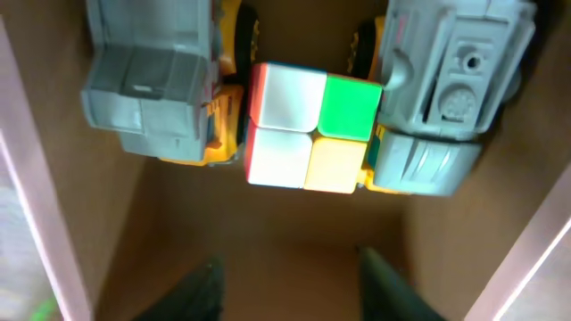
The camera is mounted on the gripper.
open gripper how much for the cube at (337, 154)? Give it in meters. Format: JSON -> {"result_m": 0.023}
Let me know the depth of the cube at (337, 154). Give it in meters. Format: JSON -> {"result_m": 0.121}
